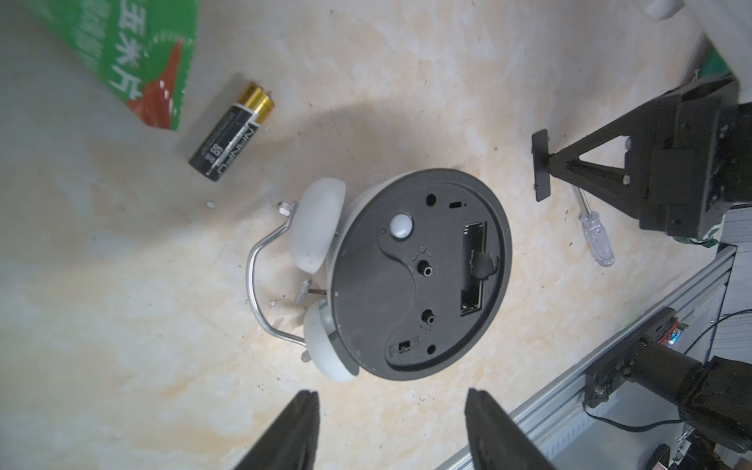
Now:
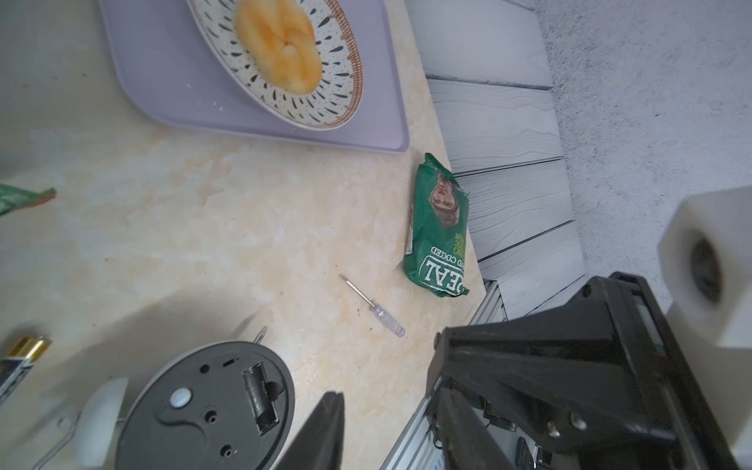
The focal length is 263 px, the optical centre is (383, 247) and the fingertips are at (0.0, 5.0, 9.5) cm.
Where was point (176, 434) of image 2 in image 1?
[391, 271]
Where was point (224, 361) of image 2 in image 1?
[452, 200]
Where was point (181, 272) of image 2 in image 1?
[402, 68]
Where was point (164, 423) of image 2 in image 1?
[382, 250]
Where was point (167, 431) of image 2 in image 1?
[384, 262]
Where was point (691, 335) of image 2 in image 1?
out of view
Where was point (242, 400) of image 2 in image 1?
[455, 263]
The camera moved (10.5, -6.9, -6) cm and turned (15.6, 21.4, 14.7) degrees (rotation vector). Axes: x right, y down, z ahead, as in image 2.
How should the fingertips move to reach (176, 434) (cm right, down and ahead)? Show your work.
In image 1: (391, 271)
Lens distortion: small
Corrected for the turn = (391, 271) rotated by (-15.6, -21.4, -14.7) degrees = (304, 361)
Disparity in x = 304 - 176 = 128 px
Pixels from centre = 304 - 383 = -79 px
Depth = (focal length * move right - pixels from centre * move ahead) / disparity = (263 * 10.5 - (-79) * (-6)) / 128 = (2761.5 - 474) / 128 = 2287.5 / 128 = 17.9 cm
Right of the camera: about -14.2 cm
Down from the camera: about 11.9 cm
Offset = (right, down, depth) - fingertips = (-14.2, 11.9, 17.9) - (0.0, 5.0, 9.5) = (-14.2, 6.9, 8.4) cm
Would closing now pinch that exact spot? no
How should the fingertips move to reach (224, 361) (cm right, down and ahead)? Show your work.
In image 1: (452, 200)
Lens distortion: small
Corrected for the turn = (452, 200) rotated by (-15.6, -21.4, -14.7) degrees = (348, 270)
Disparity in x = 348 - 224 = 124 px
Pixels from centre = 348 - 383 = -35 px
Depth = (focal length * move right - pixels from centre * move ahead) / disparity = (263 * 10.5 - (-35) * (-6)) / 124 = (2761.5 - 210) / 124 = 2551.5 / 124 = 20.6 cm
Right of the camera: about -12.5 cm
Down from the camera: about 8.3 cm
Offset = (right, down, depth) - fingertips = (-12.5, 8.3, 20.6) - (0.0, 5.0, 9.5) = (-12.5, 3.3, 11.1) cm
Would closing now pinch that exact spot? no
